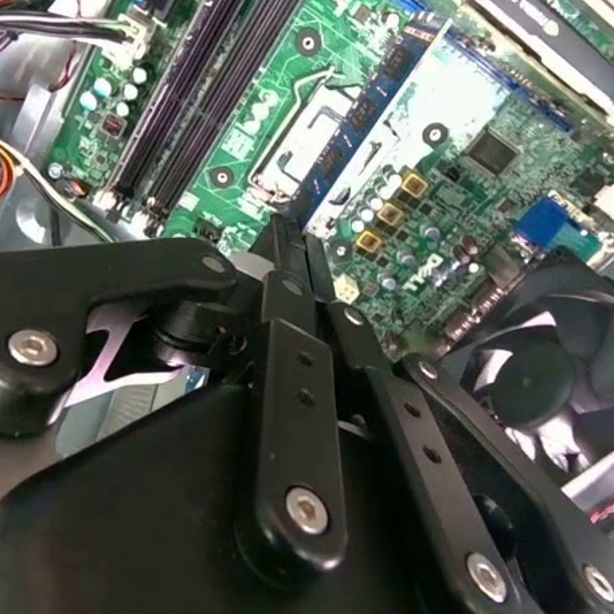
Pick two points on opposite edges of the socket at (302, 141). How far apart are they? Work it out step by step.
Real size ≈ 6.0 cm
Endpoints: (269, 190), (341, 86)
Apparent size = √((341 - 269)² + (190 - 86)²) = 126 px
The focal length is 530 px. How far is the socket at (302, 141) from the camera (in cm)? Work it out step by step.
Depth = focal length · real size / apparent size = 530 · 6.0 / 126 = 25.2 cm
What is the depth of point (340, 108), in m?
0.248
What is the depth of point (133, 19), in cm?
21.6
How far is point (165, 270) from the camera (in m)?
0.107
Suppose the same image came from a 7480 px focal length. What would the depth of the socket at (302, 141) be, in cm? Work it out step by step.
Depth = focal length · real size / apparent size = 7480 · 6.0 / 126 = 356.2 cm
